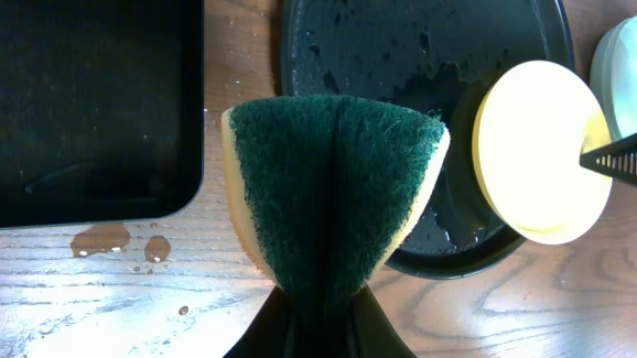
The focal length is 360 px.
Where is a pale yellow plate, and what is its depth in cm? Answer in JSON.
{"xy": [537, 149], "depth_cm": 37.7}
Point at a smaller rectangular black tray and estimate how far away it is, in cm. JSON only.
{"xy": [75, 84], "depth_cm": 19.9}
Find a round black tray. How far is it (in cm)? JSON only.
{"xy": [405, 17], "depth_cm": 30.9}
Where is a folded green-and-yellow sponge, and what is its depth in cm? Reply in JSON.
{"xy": [333, 194], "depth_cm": 7.8}
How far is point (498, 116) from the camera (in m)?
0.352
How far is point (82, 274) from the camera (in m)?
0.204
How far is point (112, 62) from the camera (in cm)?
20.7
